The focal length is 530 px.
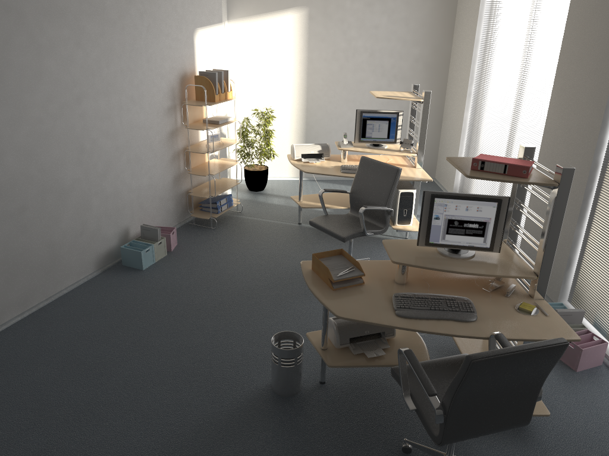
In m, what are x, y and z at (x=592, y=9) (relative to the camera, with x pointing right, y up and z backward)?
(2.20, 1.67, -4.04)

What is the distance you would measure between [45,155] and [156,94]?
1.45 m

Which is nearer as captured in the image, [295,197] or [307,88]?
[295,197]

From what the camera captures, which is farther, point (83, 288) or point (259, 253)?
point (259, 253)

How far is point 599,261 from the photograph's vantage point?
4053mm

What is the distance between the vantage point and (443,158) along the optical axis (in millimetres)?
7471

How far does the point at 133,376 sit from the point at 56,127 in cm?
207

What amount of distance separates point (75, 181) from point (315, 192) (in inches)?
135

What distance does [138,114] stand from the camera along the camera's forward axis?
5.05m

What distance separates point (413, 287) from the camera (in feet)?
10.9

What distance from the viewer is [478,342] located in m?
3.80

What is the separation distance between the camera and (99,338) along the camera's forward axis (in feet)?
13.0

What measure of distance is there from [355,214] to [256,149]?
9.43 feet

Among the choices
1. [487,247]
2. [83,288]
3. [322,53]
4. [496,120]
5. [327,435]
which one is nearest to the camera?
[327,435]

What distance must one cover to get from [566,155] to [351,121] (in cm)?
352

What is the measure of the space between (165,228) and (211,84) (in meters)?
1.58

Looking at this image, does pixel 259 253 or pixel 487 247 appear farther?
pixel 259 253

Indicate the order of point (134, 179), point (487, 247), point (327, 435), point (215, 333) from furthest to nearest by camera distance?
1. point (134, 179)
2. point (215, 333)
3. point (487, 247)
4. point (327, 435)

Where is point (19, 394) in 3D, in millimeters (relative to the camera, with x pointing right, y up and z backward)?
(-1825, -1070, -3383)

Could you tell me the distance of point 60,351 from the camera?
380 cm

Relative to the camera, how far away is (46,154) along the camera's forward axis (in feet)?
13.6

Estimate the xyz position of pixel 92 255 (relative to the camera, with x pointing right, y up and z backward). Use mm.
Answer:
(-1935, -252, -4814)

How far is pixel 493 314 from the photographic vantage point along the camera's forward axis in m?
3.05
